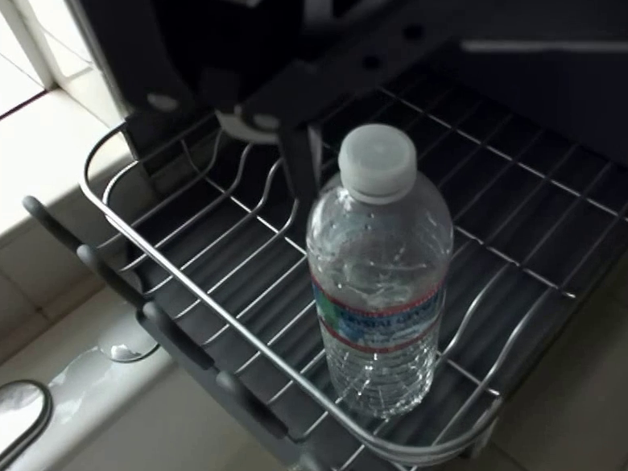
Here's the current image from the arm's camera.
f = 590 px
In this image, the depth of the spot at (491, 455) is roughly 42.0 cm.
In this image, the depth of the spot at (457, 310) is roughly 42.6 cm.
In this image, the depth of the spot at (382, 427) is roughly 37.8 cm.
In this image, the depth of the spot at (423, 431) is roughly 37.7 cm.
In this image, the depth of the spot at (392, 431) is roughly 37.8 cm.
In this image, the depth of the spot at (551, 371) is roughly 45.3 cm.
The range from the camera to the spot at (109, 307) is 55.0 cm.
Measured point to point, the spot at (392, 431) and the spot at (423, 431) are 2.0 cm apart.
